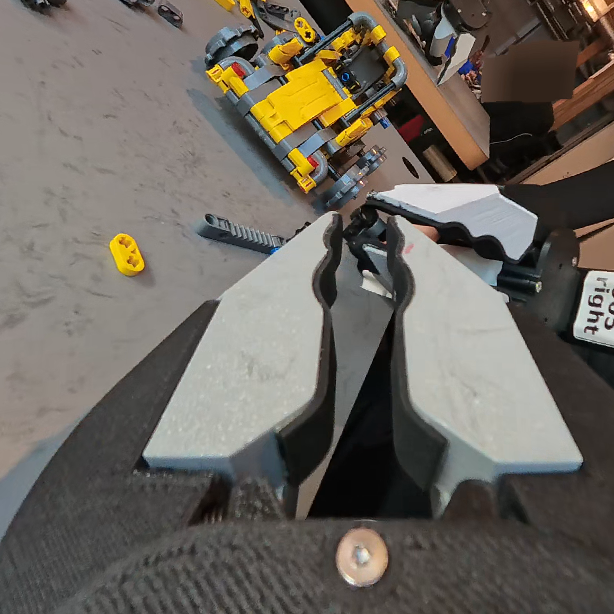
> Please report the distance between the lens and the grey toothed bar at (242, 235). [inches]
8.1 in.
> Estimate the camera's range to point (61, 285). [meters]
0.142 m.
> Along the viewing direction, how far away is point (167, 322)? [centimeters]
16.1 cm.
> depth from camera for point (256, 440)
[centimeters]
7.1 cm.
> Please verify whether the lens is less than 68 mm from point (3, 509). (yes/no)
No.
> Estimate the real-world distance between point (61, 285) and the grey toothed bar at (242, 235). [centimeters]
8.2 cm.
